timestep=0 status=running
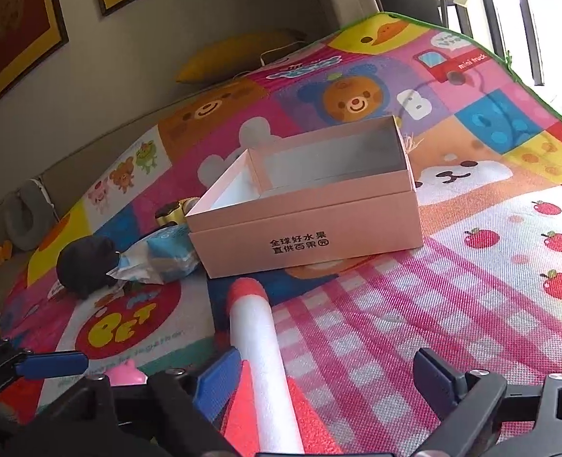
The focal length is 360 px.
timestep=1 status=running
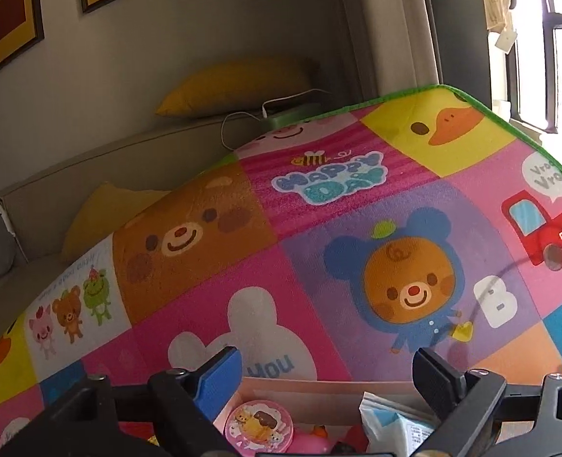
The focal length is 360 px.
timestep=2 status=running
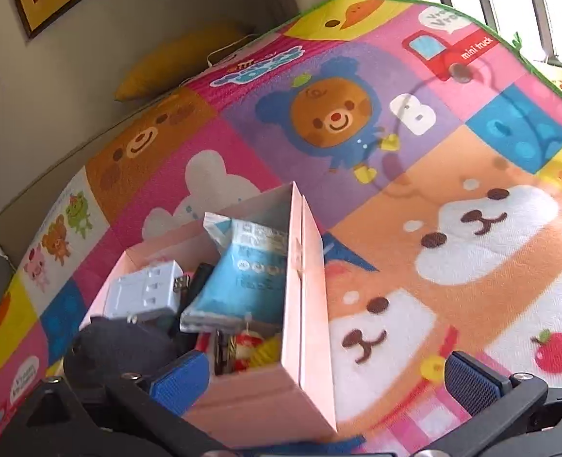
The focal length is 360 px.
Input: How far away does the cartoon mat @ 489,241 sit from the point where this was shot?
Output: about 25.0 cm
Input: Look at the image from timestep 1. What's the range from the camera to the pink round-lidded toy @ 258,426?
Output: about 26.3 cm
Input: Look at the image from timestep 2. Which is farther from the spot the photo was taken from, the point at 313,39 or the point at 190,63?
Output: the point at 190,63
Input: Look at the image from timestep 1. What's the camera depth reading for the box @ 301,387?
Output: about 27.0 cm
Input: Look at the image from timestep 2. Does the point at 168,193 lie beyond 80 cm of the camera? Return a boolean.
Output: false
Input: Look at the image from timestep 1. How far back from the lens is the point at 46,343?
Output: about 39.8 cm
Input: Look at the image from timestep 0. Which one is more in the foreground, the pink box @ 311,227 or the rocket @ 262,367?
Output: the rocket
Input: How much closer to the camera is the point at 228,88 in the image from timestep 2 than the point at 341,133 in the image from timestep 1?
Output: 7.4 cm
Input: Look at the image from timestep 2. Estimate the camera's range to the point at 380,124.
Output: about 36.7 cm
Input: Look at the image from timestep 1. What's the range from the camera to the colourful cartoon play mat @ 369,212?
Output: about 36.1 cm
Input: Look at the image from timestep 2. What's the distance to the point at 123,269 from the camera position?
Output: about 34.6 cm
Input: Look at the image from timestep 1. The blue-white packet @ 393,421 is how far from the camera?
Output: about 21.9 cm
